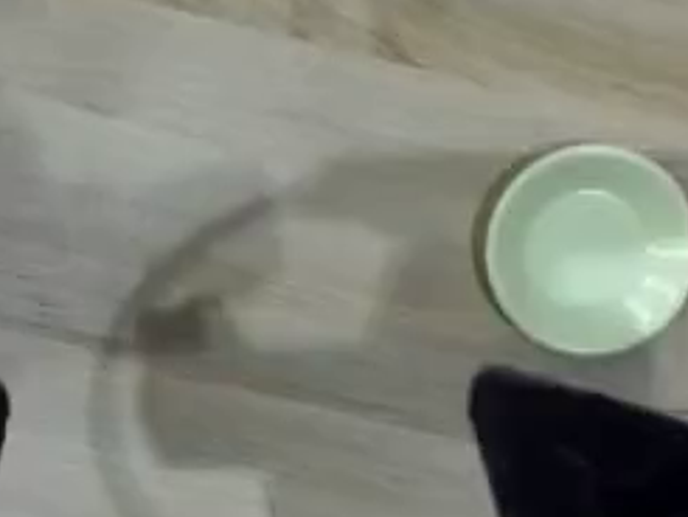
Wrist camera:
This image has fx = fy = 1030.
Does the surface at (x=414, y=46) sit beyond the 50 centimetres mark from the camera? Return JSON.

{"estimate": false}

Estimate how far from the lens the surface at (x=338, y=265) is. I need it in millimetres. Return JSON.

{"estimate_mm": 405}

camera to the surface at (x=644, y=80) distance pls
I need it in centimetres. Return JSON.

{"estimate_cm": 41.3}

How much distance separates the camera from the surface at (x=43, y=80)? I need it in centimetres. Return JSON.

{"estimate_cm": 39.4}

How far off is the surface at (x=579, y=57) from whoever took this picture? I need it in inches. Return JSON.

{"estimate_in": 16.2}

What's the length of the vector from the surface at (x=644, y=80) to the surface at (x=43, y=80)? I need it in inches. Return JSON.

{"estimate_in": 9.1}

